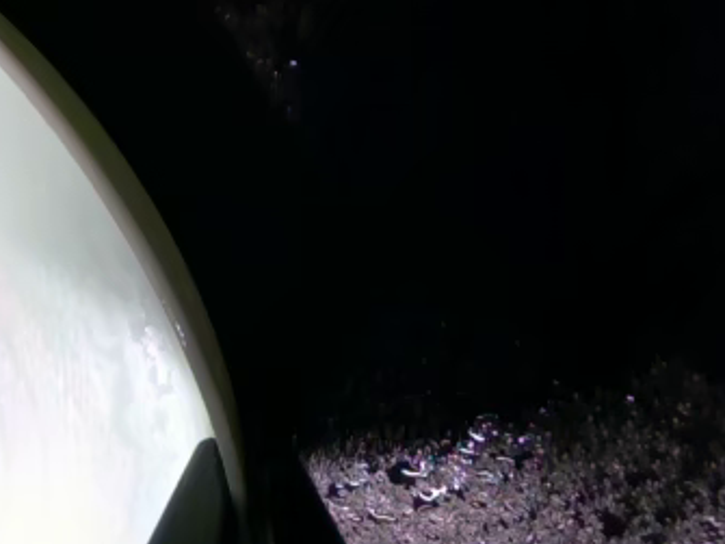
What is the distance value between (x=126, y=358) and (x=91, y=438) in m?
0.016

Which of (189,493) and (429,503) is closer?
(189,493)

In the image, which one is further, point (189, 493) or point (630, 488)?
point (630, 488)

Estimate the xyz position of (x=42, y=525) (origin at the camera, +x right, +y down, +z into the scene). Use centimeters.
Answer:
(-5.2, 4.2, 10.9)

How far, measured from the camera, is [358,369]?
9.9 centimetres

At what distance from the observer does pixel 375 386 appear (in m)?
0.099

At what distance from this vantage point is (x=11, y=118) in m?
0.082

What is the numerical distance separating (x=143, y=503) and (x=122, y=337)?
27 mm

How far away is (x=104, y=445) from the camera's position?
0.330ft

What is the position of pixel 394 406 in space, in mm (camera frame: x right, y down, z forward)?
(4, 18, 100)

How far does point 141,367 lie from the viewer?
9.5 cm

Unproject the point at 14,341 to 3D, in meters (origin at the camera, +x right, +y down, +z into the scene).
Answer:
(-0.051, 0.011, 0.097)

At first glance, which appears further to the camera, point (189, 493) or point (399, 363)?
point (399, 363)

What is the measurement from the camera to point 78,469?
4.07 inches

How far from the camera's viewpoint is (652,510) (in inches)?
3.96

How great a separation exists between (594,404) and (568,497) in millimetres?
15

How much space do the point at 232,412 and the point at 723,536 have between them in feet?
0.210

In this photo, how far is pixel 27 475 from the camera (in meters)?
0.106

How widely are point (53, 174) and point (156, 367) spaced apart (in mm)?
30

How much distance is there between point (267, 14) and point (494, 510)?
0.073m

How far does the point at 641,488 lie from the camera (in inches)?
3.92
